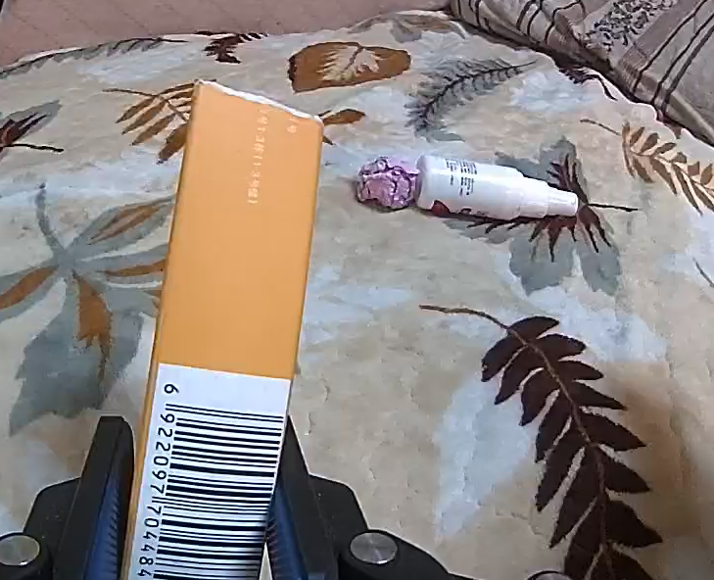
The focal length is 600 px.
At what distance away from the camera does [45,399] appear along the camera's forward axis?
0.184 m

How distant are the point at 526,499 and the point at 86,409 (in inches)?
5.92

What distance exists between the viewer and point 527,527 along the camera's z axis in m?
0.177

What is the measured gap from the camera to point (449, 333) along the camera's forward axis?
0.822 ft

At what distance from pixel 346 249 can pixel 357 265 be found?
1.3cm

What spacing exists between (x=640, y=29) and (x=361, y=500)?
0.628 metres

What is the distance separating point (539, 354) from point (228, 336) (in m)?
0.184

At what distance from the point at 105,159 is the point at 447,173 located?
0.635 feet

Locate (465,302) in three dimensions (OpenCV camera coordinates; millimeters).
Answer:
(50, 6, 270)

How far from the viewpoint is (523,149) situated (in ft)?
1.364

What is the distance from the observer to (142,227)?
10.74 inches

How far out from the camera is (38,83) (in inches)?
16.26

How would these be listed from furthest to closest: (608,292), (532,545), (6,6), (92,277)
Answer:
(6,6) → (608,292) → (92,277) → (532,545)

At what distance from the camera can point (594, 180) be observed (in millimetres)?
393

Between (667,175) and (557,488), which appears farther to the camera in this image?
(667,175)

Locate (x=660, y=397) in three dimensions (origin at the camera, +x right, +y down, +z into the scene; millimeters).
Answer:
(133, 45, 234)

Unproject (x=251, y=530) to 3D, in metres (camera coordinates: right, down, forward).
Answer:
(-0.016, 0.040, 0.094)

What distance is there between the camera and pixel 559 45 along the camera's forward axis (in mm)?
612

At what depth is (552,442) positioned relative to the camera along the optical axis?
207 millimetres

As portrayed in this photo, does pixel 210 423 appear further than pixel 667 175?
No

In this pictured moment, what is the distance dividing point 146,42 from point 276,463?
1.744ft

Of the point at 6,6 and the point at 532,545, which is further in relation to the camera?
the point at 6,6

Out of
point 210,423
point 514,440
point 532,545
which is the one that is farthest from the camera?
point 514,440
